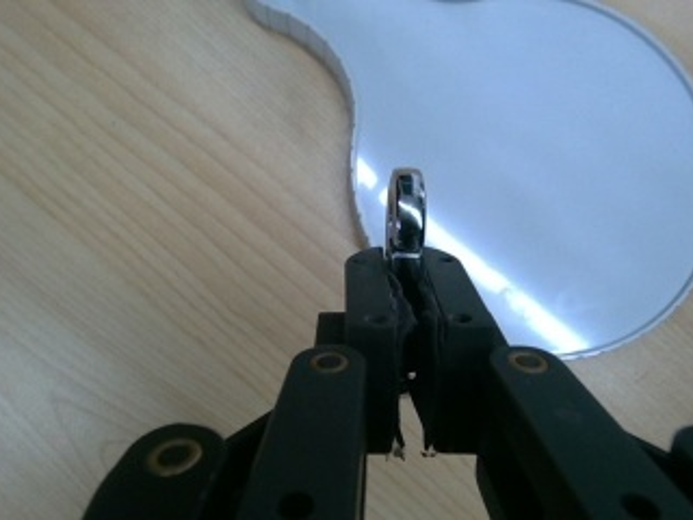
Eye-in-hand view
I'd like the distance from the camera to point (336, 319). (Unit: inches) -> Approximately 3.7in
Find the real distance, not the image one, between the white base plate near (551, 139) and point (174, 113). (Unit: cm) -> Approximately 17.1cm
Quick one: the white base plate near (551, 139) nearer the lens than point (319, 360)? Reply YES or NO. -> NO
